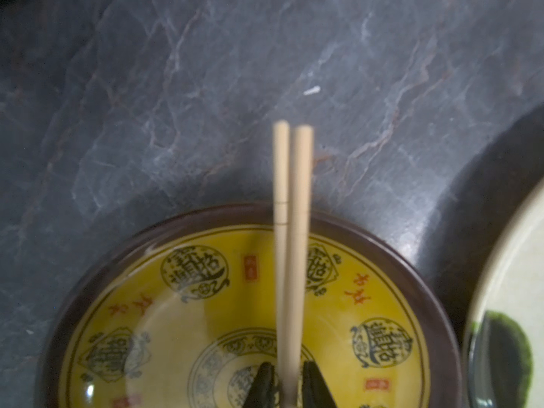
Horizontal alignment with the yellow printed dish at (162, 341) requires moving which way, left or right?
Left

find the forward offset of the yellow printed dish from the fingertips along the gripper's pointing direction
0.2 inches

Quick one: in the hand's frame, is the yellow printed dish up or down from the tool line, and how far?
Up: 0.4 inches

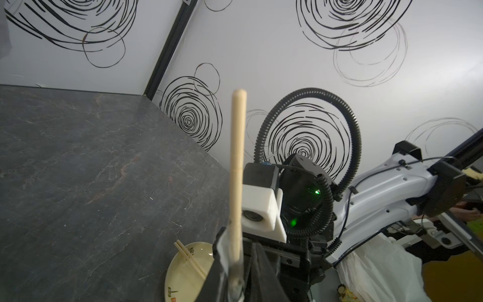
Horizontal alignment with the yellow plate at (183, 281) requires moving which way, left or right?
Left

find the forward offset of the yellow plate from the fingertips along the gripper's pointing direction
4.3 inches

Quick one: in the hand's frame, is the yellow plate up or down from the tool line, and how far?
Down: 9.4 inches

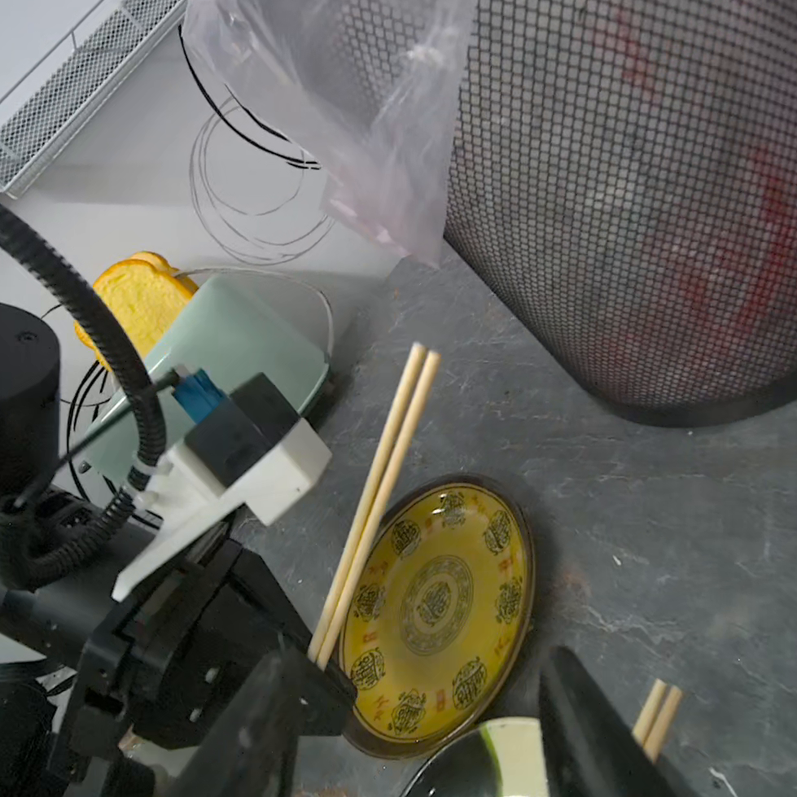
Horizontal alignment with the yellow patterned dish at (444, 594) requires moving which way, left or right?
Right

find the forward offset of the yellow patterned dish from the fingertips along the gripper's pointing direction
6.5 inches

